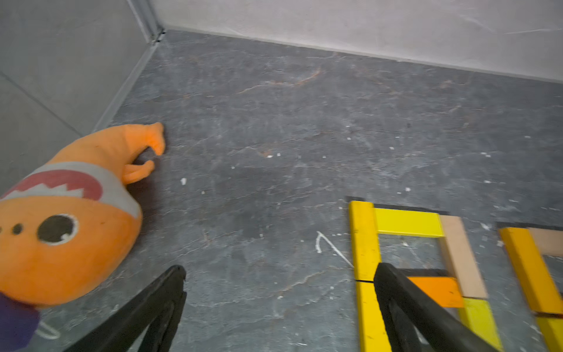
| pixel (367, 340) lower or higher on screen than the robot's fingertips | lower |
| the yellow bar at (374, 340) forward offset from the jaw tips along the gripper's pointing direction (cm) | 4.2 |
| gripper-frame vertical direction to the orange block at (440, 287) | down |
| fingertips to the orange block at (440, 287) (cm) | 23.9 |
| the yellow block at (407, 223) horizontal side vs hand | right |
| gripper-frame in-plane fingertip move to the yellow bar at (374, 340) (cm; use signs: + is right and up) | [9.5, -14.8] |
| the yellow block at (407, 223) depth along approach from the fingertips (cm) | 13.6 |
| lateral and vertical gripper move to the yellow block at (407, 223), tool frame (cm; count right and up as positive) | [16.6, -8.8] |
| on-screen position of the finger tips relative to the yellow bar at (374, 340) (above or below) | above |
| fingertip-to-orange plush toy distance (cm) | 20.2 |
